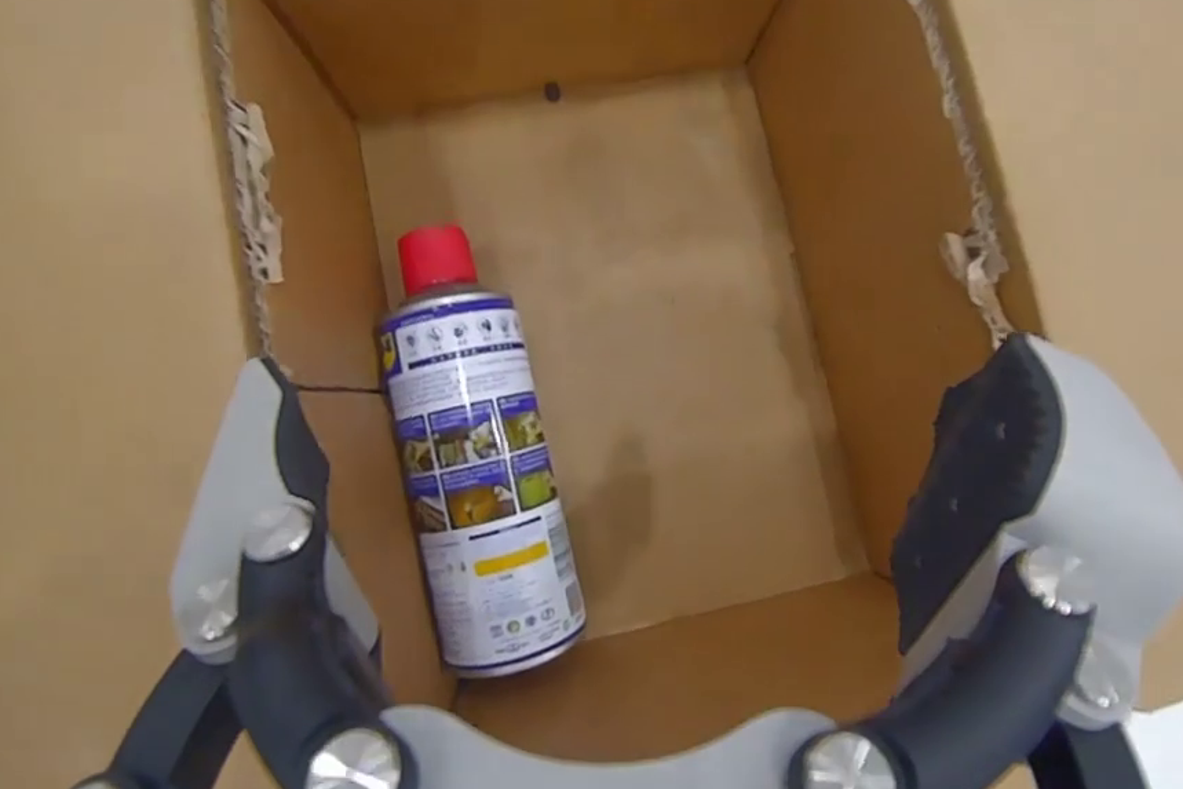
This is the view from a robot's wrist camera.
true length of the can seen at [477, 464] (mm)	196
true width of the can seen at [477, 464] (mm)	62
camera range to the can seen at [477, 464] (mm)	273
